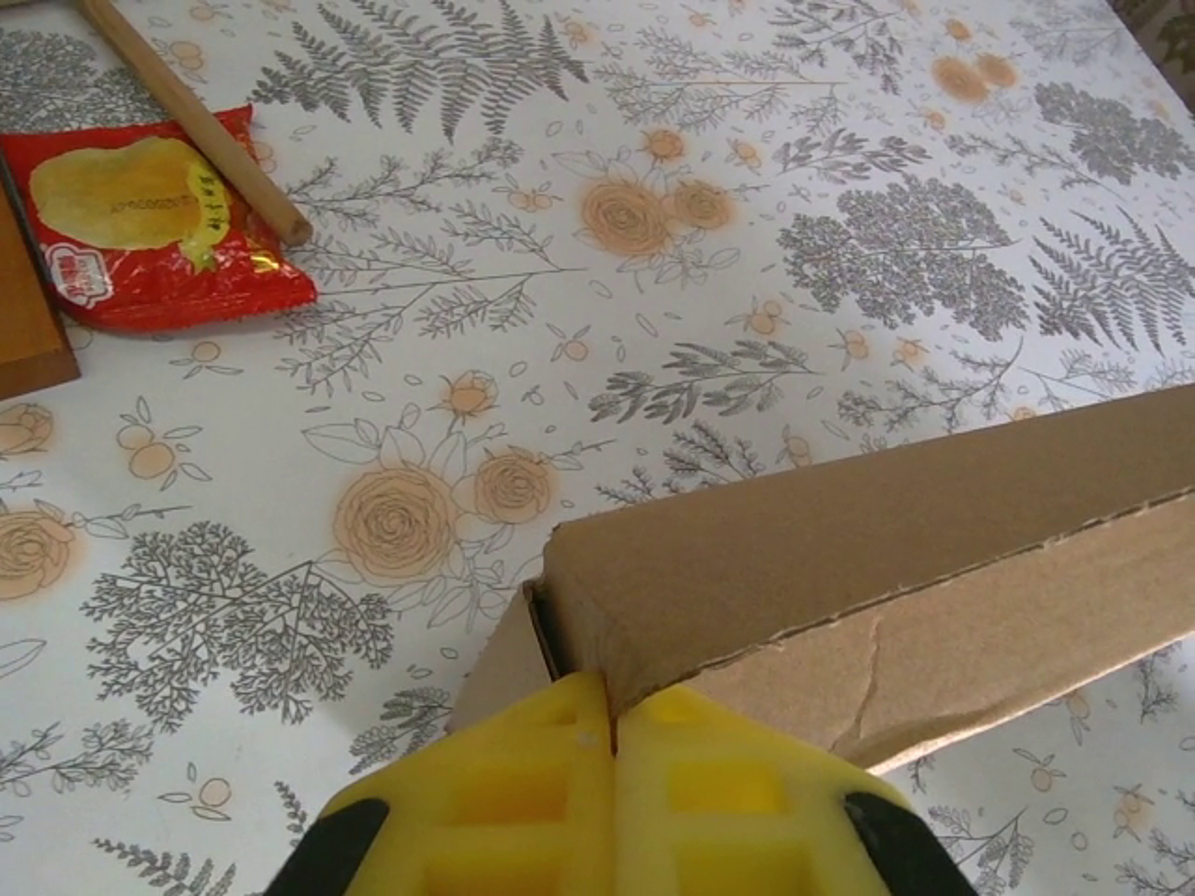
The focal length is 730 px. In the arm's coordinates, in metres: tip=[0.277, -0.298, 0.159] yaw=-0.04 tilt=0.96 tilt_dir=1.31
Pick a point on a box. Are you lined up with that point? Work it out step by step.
Box: at (841, 542)
Going straight down, the gripper lands at: (469, 777)
Gap right in the picture ~ 0.035 m
Gap up in the picture ~ 0.025 m
Picture right, in the arm's axes = (cos(yaw), sin(yaw)) = (cos(-0.04), sin(-0.04)) = (0.999, -0.040)
Picture up, in the arm's axes = (-sin(yaw), cos(yaw)) = (0.040, 0.999)
Move = gap right * picture right + gap up * picture up = 0.035 * (0.999, -0.040) + 0.025 * (0.040, 0.999) = (0.036, 0.024) m
Target = tip + move = (0.277, -0.298) + (0.036, 0.024) = (0.313, -0.274) m
Length of the move = sqrt(0.036**2 + 0.024**2) = 0.043 m
Lined up (within 0.02 m)? 0.043 >= 0.02, so no
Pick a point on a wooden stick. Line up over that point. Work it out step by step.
Wooden stick: at (196, 122)
Going straight down, the gripper lands at: (469, 777)
Gap right in the picture ~ -0.119 m
Gap up in the picture ~ 0.212 m
Picture right, in the arm's axes = (cos(yaw), sin(yaw)) = (cos(-0.04), sin(-0.04)) = (0.999, -0.040)
Picture up, in the arm's axes = (-sin(yaw), cos(yaw)) = (0.040, 0.999)
Move = gap right * picture right + gap up * picture up = -0.119 * (0.999, -0.040) + 0.212 * (0.040, 0.999) = (-0.110, 0.217) m
Target = tip + move = (0.277, -0.298) + (-0.110, 0.217) = (0.167, -0.081) m
Length of the move = sqrt((-0.110)**2 + 0.217**2) = 0.243 m
Lined up before moving (within 0.02 m)? 0.243 >= 0.02, so no
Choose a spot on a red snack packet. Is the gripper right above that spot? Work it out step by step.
Red snack packet: at (140, 224)
Going straight down, the gripper lands at: (469, 777)
Gap right in the picture ~ -0.122 m
Gap up in the picture ~ 0.159 m
Picture right, in the arm's axes = (cos(yaw), sin(yaw)) = (cos(-0.04), sin(-0.04)) = (0.999, -0.040)
Picture up, in the arm's axes = (-sin(yaw), cos(yaw)) = (0.040, 0.999)
Move = gap right * picture right + gap up * picture up = -0.122 * (0.999, -0.040) + 0.159 * (0.040, 0.999) = (-0.116, 0.164) m
Target = tip + move = (0.277, -0.298) + (-0.116, 0.164) = (0.161, -0.134) m
Length of the move = sqrt((-0.116)**2 + 0.164**2) = 0.201 m
Lined up (within 0.02 m)? 0.201 >= 0.02, so no
